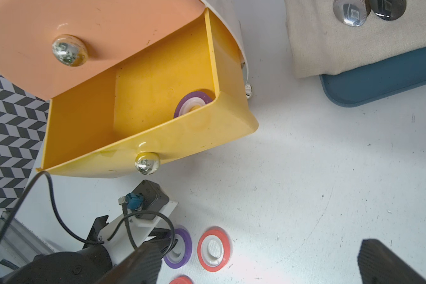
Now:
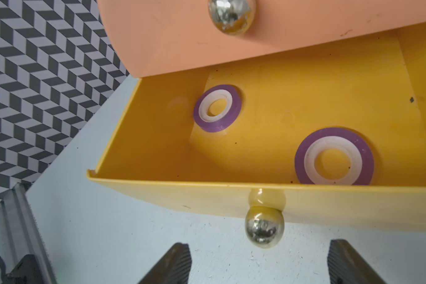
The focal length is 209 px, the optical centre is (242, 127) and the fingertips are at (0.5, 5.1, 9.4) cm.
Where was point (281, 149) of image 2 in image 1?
[171, 113]
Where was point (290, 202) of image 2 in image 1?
[155, 142]
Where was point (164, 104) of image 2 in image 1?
[84, 107]
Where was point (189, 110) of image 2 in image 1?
[109, 103]
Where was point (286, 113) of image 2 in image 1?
[169, 89]
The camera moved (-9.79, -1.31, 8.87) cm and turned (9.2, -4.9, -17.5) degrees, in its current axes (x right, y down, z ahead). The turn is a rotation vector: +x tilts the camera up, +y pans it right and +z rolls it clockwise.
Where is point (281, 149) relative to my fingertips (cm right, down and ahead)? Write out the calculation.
Same point in image 1: (171, 113)
Lens distortion: small
Without the rotation = (171, 113) rotated by (-9.2, 4.9, 17.5) degrees = (193, 129)
Disparity in x = 193 - 281 = -88 px
Pixels from centre = 193 - 242 = -49 px
Depth = (focal length * move right - pixels from centre * move ahead) / disparity = (209 * (-9.79) - (-49) * 8.87) / (-88) = (-2046.11 - (-434.63)) / (-88) = -1611.48 / (-88) = 18.3 cm
Right of the camera = (x - centre x) * depth / focal length = (281 - 242) * 18.3 / 209 = 3.4 cm
Down from the camera = (y - centre y) * depth / focal length = (149 - 127) * 18.3 / 209 = 1.9 cm
From the fingertips = (right, down, depth) - fingertips = (3.4, 1.9, 18.3) - (0.5, 5.1, 9.4) = (2.9, -3.2, 8.9) cm
Between the fingers? no
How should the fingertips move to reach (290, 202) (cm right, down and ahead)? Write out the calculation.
Same point in image 1: (155, 142)
Lens distortion: small
Without the rotation = (155, 142) rotated by (-9.2, 4.9, 17.5) degrees = (169, 151)
Disparity in x = 169 - 290 = -121 px
Pixels from centre = 169 - 242 = -73 px
Depth = (focal length * move right - pixels from centre * move ahead) / disparity = (209 * (-9.79) - (-73) * 8.87) / (-121) = (-2046.11 - (-647.51)) / (-121) = -1398.6 / (-121) = 11.6 cm
Right of the camera: about 2.7 cm
Down from the camera: about 3.8 cm
From the fingertips = (right, down, depth) - fingertips = (2.7, 3.8, 11.6) - (0.5, 5.1, 9.4) = (2.2, -1.3, 2.2) cm
Between the fingers? no
